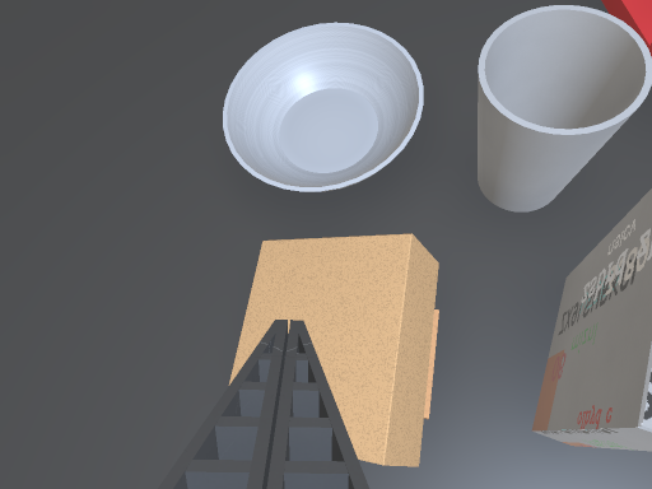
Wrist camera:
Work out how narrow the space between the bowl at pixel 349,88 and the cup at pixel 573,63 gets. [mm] ~37mm.
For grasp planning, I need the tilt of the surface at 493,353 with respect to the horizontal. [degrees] ~0 degrees.
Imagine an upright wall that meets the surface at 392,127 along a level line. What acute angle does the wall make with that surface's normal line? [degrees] ~43 degrees.
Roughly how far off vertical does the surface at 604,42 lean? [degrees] ~7 degrees.
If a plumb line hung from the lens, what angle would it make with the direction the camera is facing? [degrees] ~24 degrees.
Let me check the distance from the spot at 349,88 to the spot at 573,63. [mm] ~154mm.
